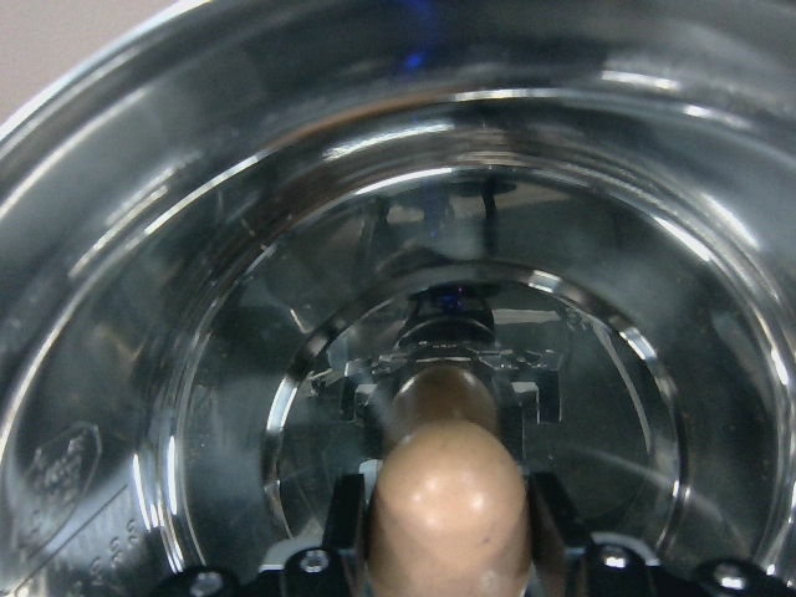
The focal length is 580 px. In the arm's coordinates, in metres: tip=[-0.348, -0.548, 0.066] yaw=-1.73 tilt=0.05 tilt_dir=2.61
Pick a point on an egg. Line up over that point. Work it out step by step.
Egg: at (449, 534)
Where the gripper would land: (445, 506)
Error right in the picture ≈ -0.001 m
Error up in the picture ≈ 0.013 m (measured in the arm's xy plane; from this camera angle, the point appears below the landing spot)
Picture right, in the arm's axes = (cos(yaw), sin(yaw)) = (cos(-1.73), sin(-1.73)) = (-0.159, -0.987)
Picture up, in the arm's axes = (-sin(yaw), cos(yaw)) = (0.987, -0.159)
Move = error right · picture right + error up · picture up = -0.001 · (-0.159, -0.987) + 0.013 · (0.987, -0.159) = (0.013, -0.001) m
New position = tip + move = (-0.348, -0.548) + (0.013, -0.001) = (-0.335, -0.549) m
Length of the move = √(0.013² + (-0.001)²) = 0.013 m
Lined up before moving (within 0.02 m)? 0.013 < 0.02, so yes
